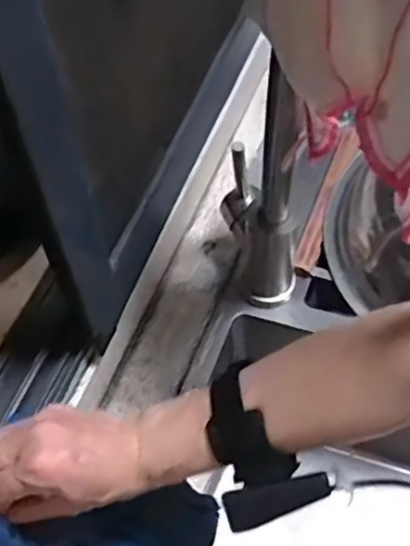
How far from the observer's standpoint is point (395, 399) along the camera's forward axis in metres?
0.35

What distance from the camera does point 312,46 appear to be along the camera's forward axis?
37.9cm

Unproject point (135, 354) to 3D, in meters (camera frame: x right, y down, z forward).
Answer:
(-0.062, 0.075, 0.587)

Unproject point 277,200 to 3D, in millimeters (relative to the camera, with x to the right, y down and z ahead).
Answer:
(59, -55, 557)

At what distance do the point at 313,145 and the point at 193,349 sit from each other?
0.671 feet

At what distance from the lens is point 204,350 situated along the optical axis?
0.61 metres

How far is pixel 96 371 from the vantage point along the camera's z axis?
1.743 ft

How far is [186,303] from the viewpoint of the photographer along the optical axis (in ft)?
2.05

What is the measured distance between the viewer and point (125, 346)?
1.916 ft

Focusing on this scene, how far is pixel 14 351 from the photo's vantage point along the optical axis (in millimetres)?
515

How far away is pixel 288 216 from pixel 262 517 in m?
0.26

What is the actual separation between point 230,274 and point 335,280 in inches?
4.00

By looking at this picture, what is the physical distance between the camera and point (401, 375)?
0.35 m

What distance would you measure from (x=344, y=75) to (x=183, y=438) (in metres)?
0.22

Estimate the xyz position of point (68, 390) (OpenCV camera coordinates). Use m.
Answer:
(-0.108, 0.094, 0.514)

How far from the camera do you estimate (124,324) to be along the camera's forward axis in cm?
59.3
